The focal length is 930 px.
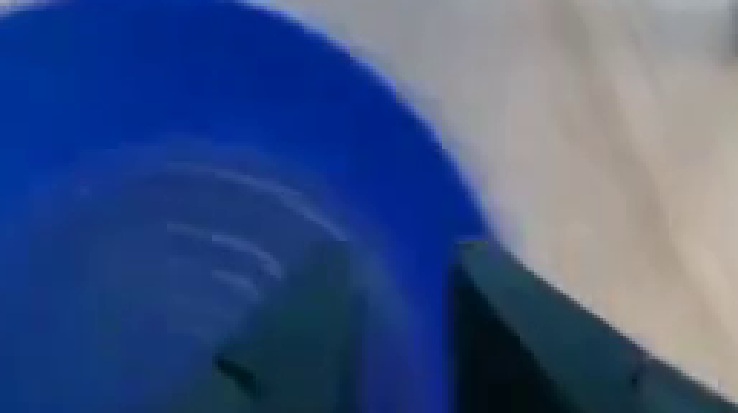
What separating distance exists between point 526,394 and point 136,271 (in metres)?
0.091

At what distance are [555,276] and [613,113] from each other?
3.8cm

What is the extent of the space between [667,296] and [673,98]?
4.3 cm

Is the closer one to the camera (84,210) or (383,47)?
(84,210)

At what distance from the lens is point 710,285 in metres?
0.185

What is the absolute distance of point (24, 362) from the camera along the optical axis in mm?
145

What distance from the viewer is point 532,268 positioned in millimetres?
186

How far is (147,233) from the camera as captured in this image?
0.495ft

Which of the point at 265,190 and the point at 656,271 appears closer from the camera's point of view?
the point at 265,190

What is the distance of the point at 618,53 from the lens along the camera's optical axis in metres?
0.202

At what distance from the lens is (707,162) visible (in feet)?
0.635

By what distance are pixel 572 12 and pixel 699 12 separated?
0.090 ft

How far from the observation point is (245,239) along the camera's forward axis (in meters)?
0.153

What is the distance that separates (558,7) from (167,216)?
103 millimetres

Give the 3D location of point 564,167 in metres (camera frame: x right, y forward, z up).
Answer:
(0.040, 0.193, 0.008)

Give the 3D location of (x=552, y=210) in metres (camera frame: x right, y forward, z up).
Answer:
(0.037, 0.190, -0.001)

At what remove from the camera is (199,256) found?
153 mm

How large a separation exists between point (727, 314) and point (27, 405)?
0.127 meters

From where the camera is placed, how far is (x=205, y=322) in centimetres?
15.4

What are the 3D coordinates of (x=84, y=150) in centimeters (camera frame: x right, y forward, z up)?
(-4.5, 14.6, 0.9)
